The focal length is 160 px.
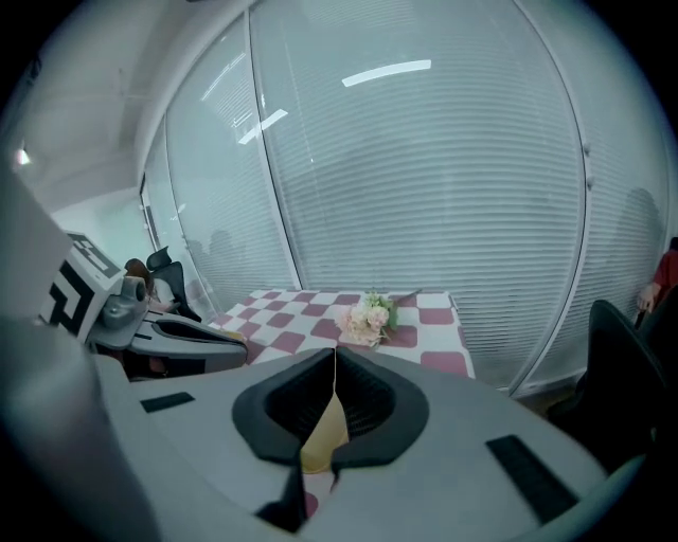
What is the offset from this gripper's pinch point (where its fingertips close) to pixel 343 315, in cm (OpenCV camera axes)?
(1.8, 5.5, 24.3)

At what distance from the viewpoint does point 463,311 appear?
17.79 inches

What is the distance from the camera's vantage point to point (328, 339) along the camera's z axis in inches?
14.21

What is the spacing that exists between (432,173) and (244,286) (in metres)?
1.034

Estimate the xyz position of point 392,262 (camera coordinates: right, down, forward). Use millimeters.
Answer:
(171, -18, 494)

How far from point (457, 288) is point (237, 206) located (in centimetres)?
94.6

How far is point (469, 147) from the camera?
0.285 meters

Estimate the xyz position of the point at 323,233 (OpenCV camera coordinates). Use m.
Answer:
(-0.054, -0.121, 0.551)

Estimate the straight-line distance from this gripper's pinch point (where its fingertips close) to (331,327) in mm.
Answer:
310

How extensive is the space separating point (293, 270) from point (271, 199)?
0.285m

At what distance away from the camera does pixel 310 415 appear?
73 millimetres

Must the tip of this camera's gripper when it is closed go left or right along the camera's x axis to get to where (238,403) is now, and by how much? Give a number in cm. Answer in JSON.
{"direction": "left", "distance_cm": 3.0}

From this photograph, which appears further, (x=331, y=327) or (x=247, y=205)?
(x=247, y=205)

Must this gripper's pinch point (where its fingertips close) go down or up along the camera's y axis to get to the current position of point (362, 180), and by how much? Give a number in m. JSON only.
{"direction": "up", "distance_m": 0.310}

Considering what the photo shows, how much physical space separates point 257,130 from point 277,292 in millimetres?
666

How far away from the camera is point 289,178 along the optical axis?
20.32 inches

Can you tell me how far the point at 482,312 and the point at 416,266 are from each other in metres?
0.297

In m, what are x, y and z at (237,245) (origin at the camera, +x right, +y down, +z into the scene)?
(-0.529, -0.119, 0.753)

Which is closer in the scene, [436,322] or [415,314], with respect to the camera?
[436,322]

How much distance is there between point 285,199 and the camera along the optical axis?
1.822 ft

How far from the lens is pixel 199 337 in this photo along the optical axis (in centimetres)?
12.8

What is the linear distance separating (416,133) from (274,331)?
0.669m

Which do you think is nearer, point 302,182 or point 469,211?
point 469,211

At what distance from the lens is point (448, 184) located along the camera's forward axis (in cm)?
34.8

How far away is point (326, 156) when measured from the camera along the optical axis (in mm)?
440

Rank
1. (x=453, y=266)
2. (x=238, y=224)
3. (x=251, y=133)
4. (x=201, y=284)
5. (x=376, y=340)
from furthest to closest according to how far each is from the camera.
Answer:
1. (x=201, y=284)
2. (x=238, y=224)
3. (x=251, y=133)
4. (x=453, y=266)
5. (x=376, y=340)

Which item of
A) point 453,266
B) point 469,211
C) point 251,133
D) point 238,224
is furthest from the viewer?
point 238,224
